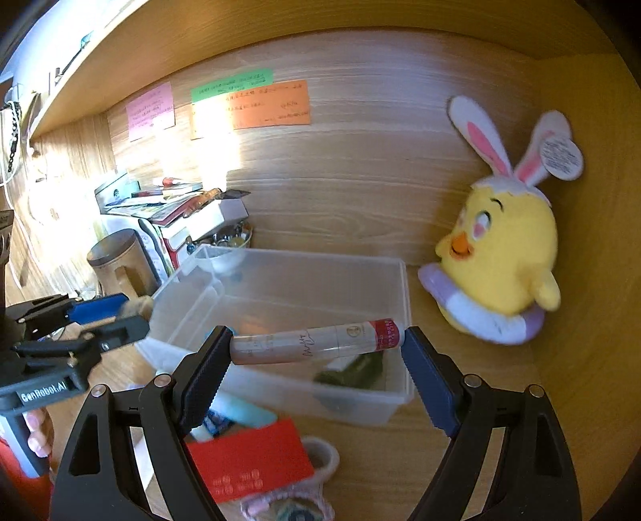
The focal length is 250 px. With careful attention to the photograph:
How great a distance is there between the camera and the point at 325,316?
0.299m

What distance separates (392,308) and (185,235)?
32.8cm

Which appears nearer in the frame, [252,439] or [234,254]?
[252,439]

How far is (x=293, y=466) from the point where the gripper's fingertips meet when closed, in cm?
10.4

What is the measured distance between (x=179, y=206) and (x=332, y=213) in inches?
9.28

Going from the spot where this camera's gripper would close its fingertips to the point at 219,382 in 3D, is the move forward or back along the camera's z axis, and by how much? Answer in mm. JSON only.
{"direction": "back", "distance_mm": 40}

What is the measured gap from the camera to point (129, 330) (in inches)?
5.09

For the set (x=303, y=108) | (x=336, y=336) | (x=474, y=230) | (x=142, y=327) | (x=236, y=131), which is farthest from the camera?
(x=236, y=131)

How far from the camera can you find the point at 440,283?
0.222 meters

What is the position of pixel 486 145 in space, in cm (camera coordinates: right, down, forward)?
(19.6, -13.9, 20.8)

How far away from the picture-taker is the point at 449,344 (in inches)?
9.68

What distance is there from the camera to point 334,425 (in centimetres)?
18.8

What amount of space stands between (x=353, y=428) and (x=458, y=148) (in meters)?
0.338

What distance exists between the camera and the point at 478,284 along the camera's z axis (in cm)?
19.5

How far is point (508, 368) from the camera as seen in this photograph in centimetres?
20.0

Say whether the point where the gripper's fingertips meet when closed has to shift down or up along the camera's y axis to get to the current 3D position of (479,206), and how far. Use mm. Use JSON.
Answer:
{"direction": "up", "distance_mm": 97}

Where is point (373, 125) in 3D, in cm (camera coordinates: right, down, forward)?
(7.4, -17.9, 27.2)

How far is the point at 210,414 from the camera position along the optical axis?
0.188 metres

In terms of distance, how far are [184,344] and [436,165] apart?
389mm

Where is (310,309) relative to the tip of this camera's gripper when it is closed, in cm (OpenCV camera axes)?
(-0.7, 1.7, 18.1)

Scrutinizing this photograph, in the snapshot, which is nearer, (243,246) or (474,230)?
(474,230)

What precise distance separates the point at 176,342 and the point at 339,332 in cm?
23.4

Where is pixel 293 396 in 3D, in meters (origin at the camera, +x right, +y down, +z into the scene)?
(-0.016, 0.097, 0.166)

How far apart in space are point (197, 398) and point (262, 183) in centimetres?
33.9

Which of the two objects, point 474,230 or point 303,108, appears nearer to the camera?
point 474,230

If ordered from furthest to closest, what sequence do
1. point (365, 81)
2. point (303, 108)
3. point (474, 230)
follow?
point (303, 108)
point (365, 81)
point (474, 230)

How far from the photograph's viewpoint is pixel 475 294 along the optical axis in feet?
0.644
